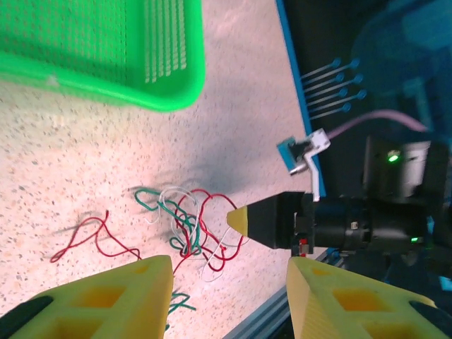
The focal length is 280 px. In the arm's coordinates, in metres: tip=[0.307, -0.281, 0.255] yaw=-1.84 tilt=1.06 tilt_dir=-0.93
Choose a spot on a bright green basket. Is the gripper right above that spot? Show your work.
Bright green basket: at (134, 52)
Going straight down, the gripper lands at: (41, 255)
Error right in the picture ~ 0.058 m
Error up in the picture ~ 0.249 m
Picture right, in the arm's axes = (cos(yaw), sin(yaw)) = (cos(-1.84), sin(-1.84)) = (-0.266, -0.964)
Picture up, in the arm's axes = (-sin(yaw), cos(yaw)) = (0.964, -0.266)
Move = error right * picture right + error up * picture up = 0.058 * (-0.266, -0.964) + 0.249 * (0.964, -0.266) = (0.225, -0.122) m
Goal = tip + move = (0.307, -0.281) + (0.225, -0.122) = (0.532, -0.403) m
Length of the move = sqrt(0.225**2 + (-0.122)**2) = 0.256 m
Lined up (within 0.02 m)? 0.256 >= 0.02, so no
